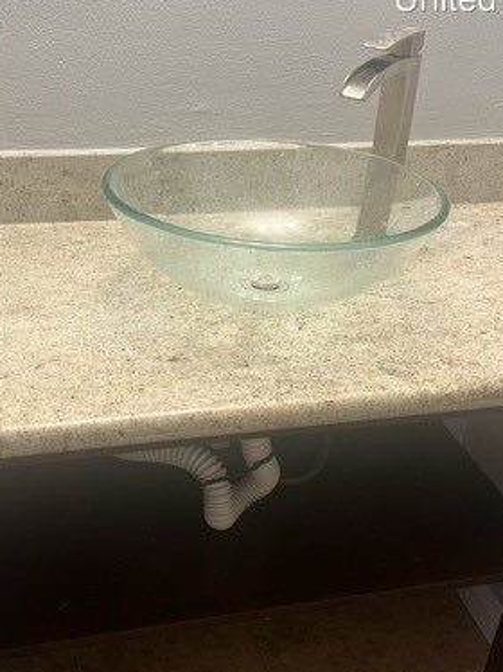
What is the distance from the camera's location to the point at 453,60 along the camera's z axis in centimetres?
126

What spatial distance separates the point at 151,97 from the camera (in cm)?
117

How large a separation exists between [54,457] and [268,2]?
0.69 metres

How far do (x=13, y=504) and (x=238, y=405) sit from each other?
537 mm

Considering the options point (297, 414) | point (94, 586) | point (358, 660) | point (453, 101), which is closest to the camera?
point (297, 414)

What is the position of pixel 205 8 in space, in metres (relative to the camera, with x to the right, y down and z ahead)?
(-0.06, -0.43, 1.13)

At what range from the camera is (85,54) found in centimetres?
111

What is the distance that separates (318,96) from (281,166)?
114 mm

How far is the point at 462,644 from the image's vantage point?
5.22 feet

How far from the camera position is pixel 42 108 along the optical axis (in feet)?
3.70

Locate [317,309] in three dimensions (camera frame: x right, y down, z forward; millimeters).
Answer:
(78, -30, 1012)

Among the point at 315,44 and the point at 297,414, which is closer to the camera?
the point at 297,414

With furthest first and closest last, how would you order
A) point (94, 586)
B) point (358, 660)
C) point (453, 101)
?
point (358, 660) > point (453, 101) > point (94, 586)

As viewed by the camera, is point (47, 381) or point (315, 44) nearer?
point (47, 381)

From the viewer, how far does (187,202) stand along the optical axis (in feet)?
3.92

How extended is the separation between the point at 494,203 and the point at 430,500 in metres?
0.49

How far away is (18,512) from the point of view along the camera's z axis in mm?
1174

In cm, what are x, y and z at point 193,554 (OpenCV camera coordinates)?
(-8, 31, 114)

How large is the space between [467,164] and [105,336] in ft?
2.30

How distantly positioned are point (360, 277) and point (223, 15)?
1.43ft

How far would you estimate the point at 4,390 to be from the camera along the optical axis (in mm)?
805

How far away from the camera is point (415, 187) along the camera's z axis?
1144 mm

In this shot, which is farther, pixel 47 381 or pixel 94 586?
pixel 94 586
